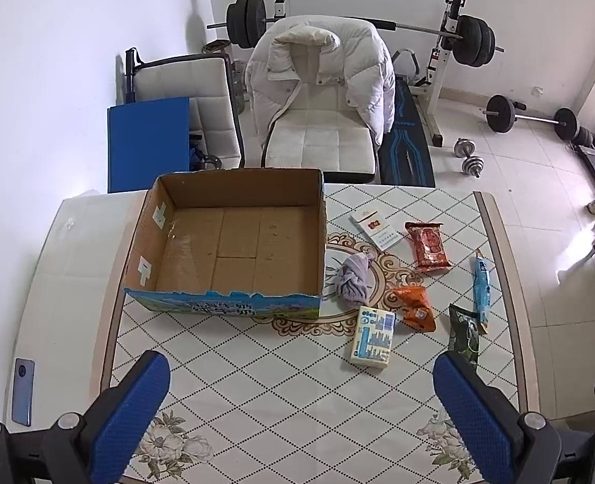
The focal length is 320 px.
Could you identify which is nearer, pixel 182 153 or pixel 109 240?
pixel 109 240

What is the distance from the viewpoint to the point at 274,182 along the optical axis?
1.945 feet

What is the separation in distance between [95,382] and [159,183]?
40.6 centimetres

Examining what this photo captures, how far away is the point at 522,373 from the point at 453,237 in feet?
1.037

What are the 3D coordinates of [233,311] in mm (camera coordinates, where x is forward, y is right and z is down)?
(508, -106, 113)

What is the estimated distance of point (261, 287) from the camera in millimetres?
556

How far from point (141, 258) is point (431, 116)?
1957 millimetres

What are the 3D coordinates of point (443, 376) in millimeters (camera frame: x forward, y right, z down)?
(100, 53, 49)

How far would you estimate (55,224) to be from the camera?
0.672 meters

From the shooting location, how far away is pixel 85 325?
1.737 feet

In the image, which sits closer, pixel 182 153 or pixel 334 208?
pixel 334 208

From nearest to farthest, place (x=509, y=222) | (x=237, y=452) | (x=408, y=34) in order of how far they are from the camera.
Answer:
(x=237, y=452) → (x=509, y=222) → (x=408, y=34)

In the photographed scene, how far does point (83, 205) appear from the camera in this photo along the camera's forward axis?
0.699 metres

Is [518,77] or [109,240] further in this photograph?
[518,77]

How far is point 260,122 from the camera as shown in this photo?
1.316m

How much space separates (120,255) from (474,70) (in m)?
2.428

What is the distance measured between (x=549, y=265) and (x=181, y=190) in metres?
1.766

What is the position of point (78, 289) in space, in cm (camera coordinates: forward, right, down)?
(57.2, -48.1, 9.7)

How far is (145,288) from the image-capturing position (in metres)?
0.523

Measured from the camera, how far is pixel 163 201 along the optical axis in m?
0.599

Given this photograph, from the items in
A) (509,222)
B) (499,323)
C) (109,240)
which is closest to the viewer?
(499,323)

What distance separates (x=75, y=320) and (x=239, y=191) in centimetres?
44.5

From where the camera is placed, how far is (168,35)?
1.181m
